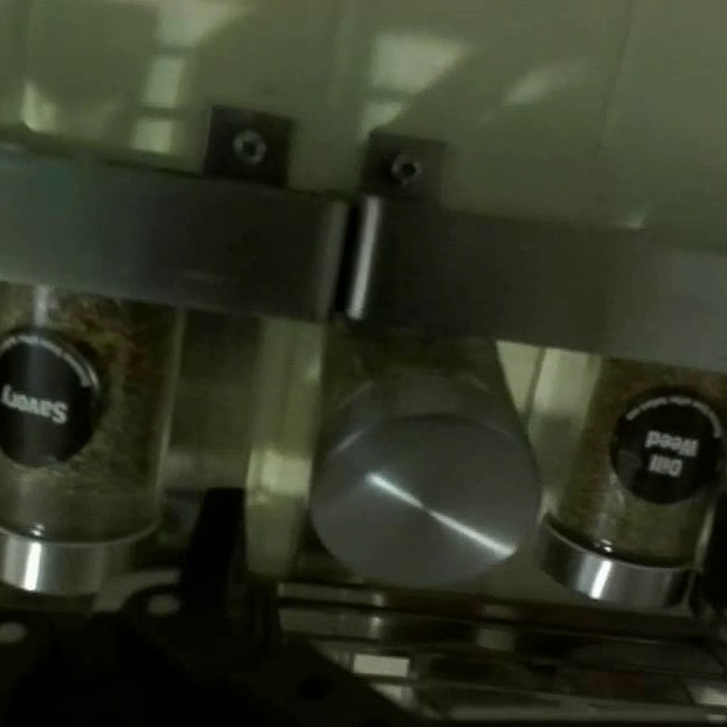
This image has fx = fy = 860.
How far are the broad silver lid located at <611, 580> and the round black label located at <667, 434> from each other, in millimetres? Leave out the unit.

44

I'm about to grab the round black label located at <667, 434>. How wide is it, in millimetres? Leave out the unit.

28

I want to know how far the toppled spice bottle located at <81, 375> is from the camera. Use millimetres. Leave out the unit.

183

